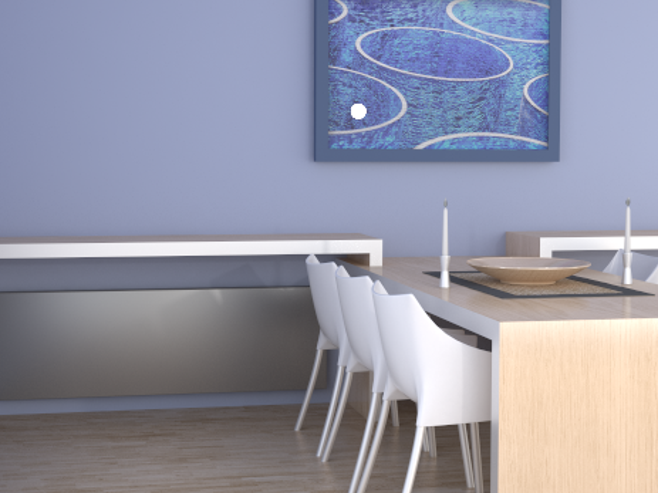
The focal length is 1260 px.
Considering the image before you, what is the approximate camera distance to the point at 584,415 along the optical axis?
4022 mm

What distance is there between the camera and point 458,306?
4336 mm

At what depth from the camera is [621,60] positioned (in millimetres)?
6455

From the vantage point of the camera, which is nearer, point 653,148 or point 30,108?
point 30,108

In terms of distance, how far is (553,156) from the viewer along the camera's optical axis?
6.34 m

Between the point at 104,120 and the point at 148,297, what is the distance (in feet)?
2.84

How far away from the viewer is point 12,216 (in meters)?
5.87

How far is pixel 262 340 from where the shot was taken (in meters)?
6.08

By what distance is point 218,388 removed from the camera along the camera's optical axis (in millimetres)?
6056

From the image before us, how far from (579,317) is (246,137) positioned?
2.47m

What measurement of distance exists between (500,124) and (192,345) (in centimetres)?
187

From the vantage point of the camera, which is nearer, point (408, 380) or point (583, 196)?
point (408, 380)

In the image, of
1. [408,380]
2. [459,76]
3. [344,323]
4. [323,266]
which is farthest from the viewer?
[459,76]

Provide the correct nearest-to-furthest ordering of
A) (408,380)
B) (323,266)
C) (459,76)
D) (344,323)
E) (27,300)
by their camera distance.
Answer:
1. (408,380)
2. (344,323)
3. (323,266)
4. (27,300)
5. (459,76)

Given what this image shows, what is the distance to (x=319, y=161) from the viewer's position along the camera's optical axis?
6.09 m

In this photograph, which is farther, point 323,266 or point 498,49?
point 498,49

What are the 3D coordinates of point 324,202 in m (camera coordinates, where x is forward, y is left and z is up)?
(6.18, 0.02, 0.22)

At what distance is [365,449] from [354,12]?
2368mm

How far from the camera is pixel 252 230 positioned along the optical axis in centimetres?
612

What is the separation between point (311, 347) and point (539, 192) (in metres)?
1.41

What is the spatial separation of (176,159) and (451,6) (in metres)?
1.54

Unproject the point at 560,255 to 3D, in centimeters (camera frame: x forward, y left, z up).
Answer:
(647, -118, -4)

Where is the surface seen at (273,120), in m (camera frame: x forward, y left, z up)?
(6.10, 0.27, 0.61)
